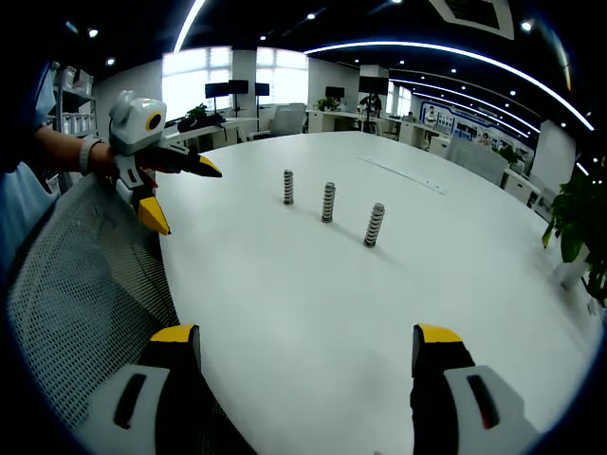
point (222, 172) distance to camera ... 47 cm
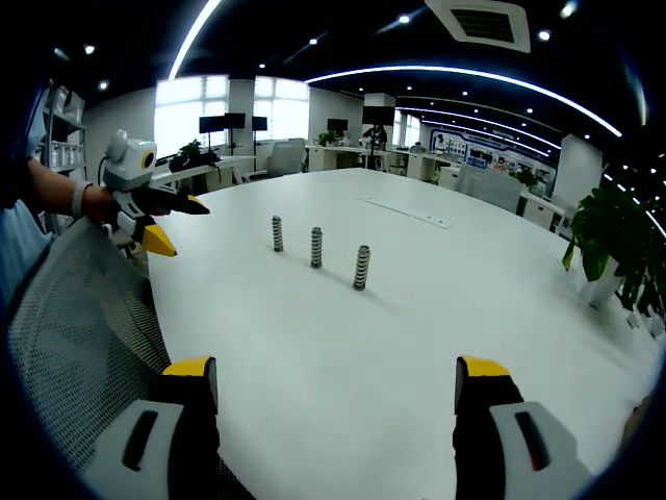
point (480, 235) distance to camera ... 48 cm
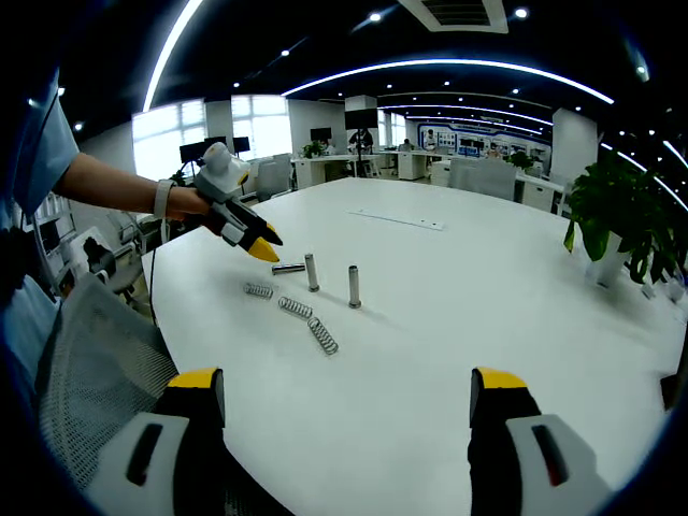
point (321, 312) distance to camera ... 30 cm
